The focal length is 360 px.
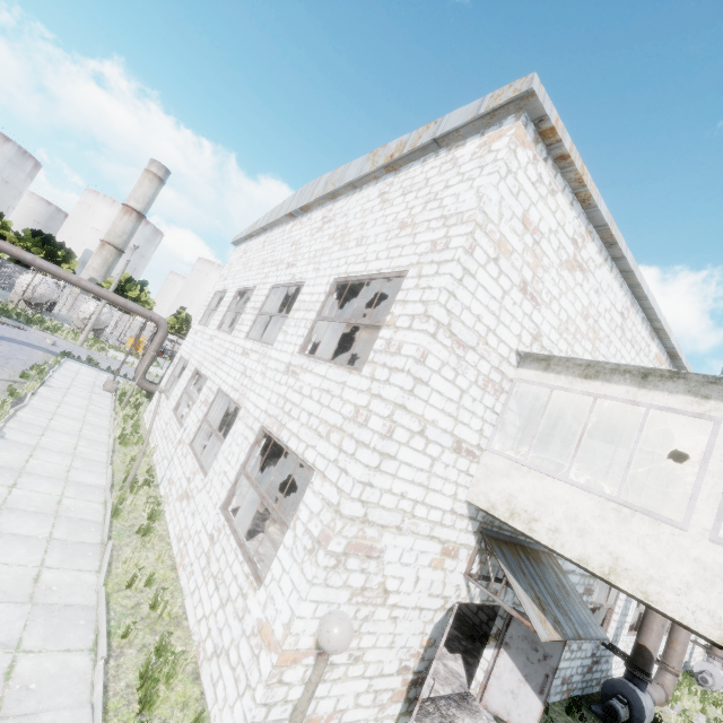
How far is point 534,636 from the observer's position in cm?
819

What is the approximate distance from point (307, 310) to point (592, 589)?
11792 millimetres

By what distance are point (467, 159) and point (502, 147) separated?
2.58 feet

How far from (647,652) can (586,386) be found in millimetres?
11147

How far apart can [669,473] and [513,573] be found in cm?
1094

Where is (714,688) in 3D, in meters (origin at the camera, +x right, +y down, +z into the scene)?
(17.58, 16.28, 18.00)

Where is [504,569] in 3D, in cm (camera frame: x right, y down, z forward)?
(260, 379, 657)

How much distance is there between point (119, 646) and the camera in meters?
5.95

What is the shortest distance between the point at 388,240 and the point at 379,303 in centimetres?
1338

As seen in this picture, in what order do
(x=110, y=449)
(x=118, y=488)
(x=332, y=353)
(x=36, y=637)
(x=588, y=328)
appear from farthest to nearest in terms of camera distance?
(x=332, y=353) → (x=110, y=449) → (x=118, y=488) → (x=588, y=328) → (x=36, y=637)

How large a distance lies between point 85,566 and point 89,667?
247 centimetres

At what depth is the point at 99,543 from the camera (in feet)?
26.8

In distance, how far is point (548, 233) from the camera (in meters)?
7.12

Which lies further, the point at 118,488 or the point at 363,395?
the point at 118,488

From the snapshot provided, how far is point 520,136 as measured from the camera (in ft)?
20.6

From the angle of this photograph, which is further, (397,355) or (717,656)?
(717,656)

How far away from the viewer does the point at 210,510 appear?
8.58 m

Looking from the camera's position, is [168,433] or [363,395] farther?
[168,433]

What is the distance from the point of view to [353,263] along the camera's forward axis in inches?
339

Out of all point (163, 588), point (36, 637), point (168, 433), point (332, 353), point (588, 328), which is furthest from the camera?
point (332, 353)

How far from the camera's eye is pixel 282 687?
16.8 ft

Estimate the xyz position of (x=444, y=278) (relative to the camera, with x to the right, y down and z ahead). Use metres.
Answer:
(1.35, -1.35, 5.86)

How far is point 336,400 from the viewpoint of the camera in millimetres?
6660
